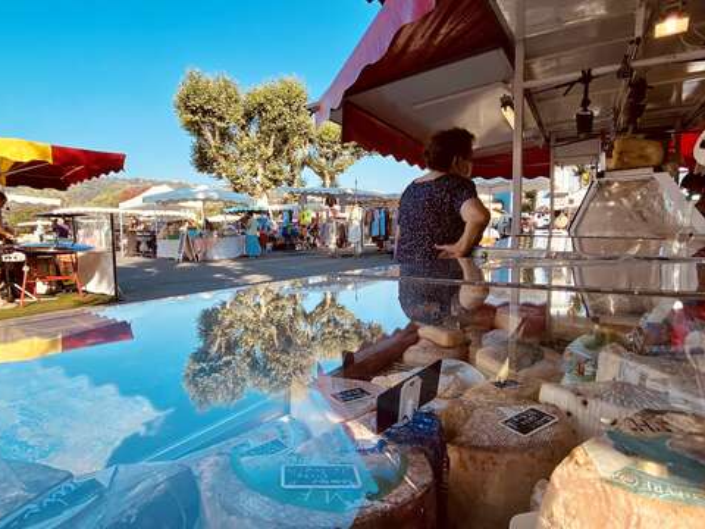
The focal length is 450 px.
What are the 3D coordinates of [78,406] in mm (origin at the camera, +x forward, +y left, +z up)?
(682, 426, -220)

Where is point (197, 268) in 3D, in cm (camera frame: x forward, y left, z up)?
(1180, 412, -10)

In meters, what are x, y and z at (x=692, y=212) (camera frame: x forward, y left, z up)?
(2.93, -2.11, 0.33)

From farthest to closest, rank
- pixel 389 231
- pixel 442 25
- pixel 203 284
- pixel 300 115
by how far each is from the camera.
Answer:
pixel 300 115, pixel 389 231, pixel 203 284, pixel 442 25

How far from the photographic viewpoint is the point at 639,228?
319 cm

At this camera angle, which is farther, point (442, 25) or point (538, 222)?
point (538, 222)

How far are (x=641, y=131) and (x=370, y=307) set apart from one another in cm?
463

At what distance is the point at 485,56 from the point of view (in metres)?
3.38

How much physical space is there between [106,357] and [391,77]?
300 cm

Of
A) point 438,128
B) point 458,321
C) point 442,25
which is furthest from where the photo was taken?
point 438,128

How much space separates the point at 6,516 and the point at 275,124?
2362cm

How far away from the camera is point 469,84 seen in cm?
391

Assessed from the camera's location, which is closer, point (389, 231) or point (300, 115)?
point (389, 231)

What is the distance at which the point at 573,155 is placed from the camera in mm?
7020

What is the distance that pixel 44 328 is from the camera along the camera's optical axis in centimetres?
94

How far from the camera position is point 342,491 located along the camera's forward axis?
1.82ft

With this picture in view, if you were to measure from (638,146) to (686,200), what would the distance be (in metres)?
0.57

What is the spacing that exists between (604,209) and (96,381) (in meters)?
3.49

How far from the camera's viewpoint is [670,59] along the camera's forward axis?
2733 millimetres

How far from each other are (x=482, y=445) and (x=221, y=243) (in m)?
14.3

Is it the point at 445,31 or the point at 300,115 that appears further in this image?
the point at 300,115

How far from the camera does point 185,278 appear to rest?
944cm

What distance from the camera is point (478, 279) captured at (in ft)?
3.95
